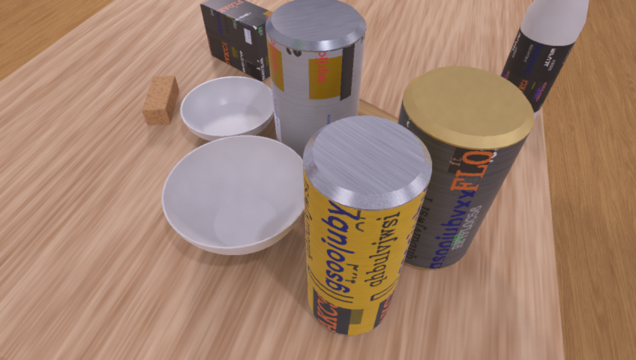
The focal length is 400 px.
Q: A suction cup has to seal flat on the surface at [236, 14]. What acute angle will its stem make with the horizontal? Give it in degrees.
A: approx. 89°
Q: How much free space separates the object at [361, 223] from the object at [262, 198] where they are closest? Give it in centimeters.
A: approx. 1.9 centimeters
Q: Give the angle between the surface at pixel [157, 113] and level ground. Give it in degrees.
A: approx. 88°
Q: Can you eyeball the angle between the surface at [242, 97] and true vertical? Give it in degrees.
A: approx. 46°
